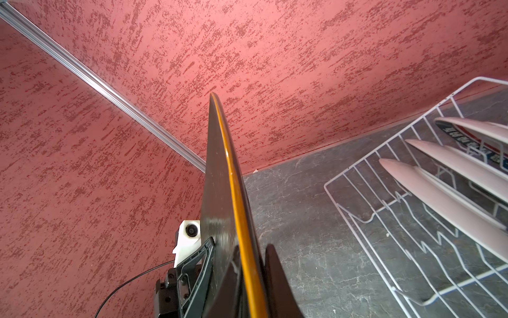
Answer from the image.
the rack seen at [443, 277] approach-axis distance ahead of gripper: 112 mm
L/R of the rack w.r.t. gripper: right
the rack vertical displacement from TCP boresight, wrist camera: down: 214 mm
